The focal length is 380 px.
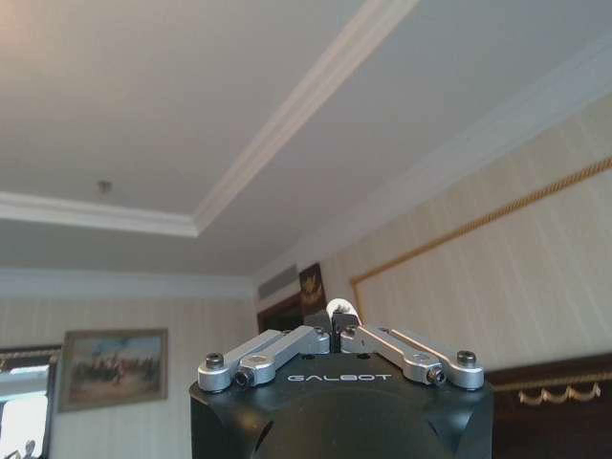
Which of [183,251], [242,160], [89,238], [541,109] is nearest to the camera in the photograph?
[541,109]

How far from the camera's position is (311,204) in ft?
9.26

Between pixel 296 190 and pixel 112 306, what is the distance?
6.732 feet

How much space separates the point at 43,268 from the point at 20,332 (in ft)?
1.68

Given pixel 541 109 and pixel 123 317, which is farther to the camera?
pixel 123 317

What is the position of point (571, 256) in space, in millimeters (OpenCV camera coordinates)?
(1251, 108, 1775)

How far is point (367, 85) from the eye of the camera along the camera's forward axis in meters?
1.75

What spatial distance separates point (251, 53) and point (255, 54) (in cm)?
2.0

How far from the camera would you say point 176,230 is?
2872 millimetres

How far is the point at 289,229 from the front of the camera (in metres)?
3.18

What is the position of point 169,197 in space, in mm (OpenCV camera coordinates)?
(-958, -255, 2618)

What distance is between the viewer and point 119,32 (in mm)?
1446

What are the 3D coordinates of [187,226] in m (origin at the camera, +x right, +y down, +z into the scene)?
(-0.932, -0.062, 2.936)

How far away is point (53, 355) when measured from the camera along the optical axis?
291.4cm

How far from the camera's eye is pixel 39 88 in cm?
162.2

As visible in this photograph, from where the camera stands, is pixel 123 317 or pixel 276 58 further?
pixel 123 317

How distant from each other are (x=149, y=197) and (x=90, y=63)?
1.14 m

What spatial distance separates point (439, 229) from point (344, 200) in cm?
75.5

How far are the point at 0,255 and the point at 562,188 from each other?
141.96 inches

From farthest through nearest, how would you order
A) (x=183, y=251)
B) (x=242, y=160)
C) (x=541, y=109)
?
(x=183, y=251) → (x=242, y=160) → (x=541, y=109)

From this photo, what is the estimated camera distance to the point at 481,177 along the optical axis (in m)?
2.18

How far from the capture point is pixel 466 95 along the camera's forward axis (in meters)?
1.92

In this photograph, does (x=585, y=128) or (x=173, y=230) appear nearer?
(x=585, y=128)
